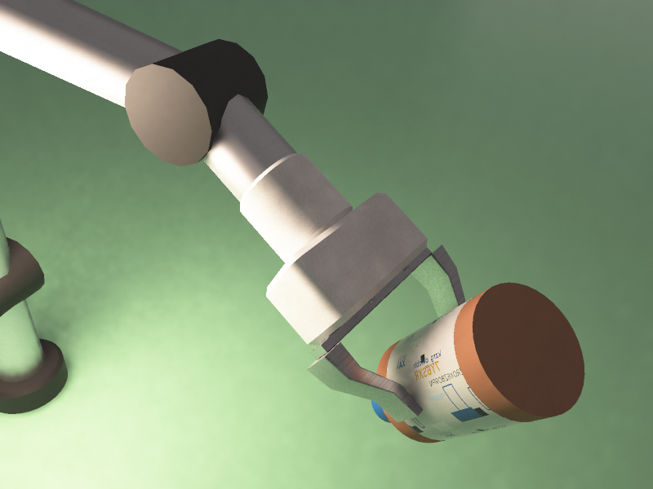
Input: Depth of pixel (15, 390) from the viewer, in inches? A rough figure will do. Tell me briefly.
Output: The range from the camera to pixel (15, 390) is 20 inches.
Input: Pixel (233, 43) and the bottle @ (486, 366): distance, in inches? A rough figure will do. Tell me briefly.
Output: Measured in 3D, the distance from pixel (233, 43) to the bottle @ (486, 366) is 10 inches.
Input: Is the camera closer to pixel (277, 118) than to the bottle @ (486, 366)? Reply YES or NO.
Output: NO
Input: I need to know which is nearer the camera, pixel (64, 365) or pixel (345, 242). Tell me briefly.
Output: The nearer to the camera, of pixel (64, 365) and pixel (345, 242), is pixel (345, 242).
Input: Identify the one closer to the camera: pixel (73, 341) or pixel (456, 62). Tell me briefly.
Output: Depth-wise, of pixel (73, 341) and pixel (456, 62), the nearer is pixel (73, 341).
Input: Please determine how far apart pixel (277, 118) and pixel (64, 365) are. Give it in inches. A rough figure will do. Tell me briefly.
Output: A straight line from pixel (277, 118) to pixel (64, 365) would be 32 inches long.
